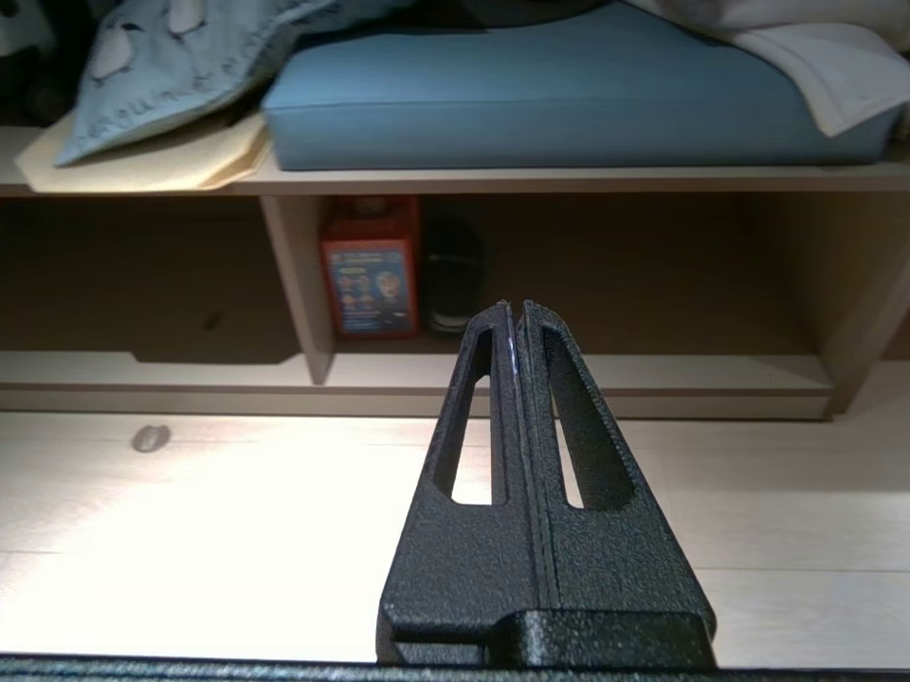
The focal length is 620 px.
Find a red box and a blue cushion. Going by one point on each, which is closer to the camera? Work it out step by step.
Red box: at (368, 235), depth ~ 92.2 cm
Blue cushion: at (599, 88), depth ~ 68.0 cm
Compare the depths: 68.0 < 92.2
Closer to the camera: blue cushion
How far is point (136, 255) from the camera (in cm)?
121.1
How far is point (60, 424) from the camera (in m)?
1.008
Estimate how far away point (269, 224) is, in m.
0.762
